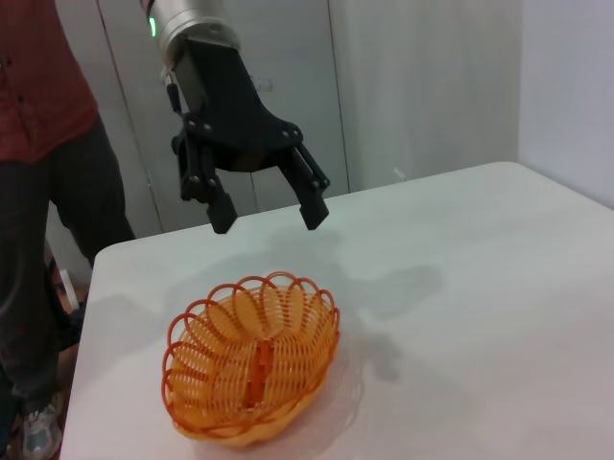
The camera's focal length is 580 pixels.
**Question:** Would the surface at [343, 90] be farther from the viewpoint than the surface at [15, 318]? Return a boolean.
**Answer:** True

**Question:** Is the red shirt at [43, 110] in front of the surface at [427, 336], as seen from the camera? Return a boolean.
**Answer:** False

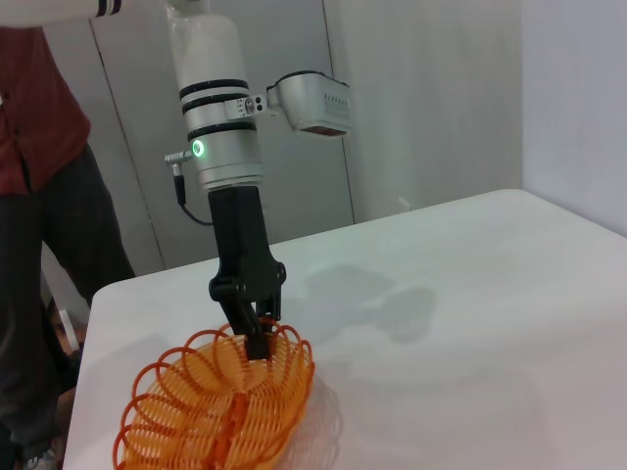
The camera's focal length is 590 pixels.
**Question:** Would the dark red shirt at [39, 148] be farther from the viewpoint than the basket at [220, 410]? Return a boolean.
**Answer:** True

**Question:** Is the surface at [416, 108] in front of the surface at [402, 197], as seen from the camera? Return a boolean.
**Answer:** True

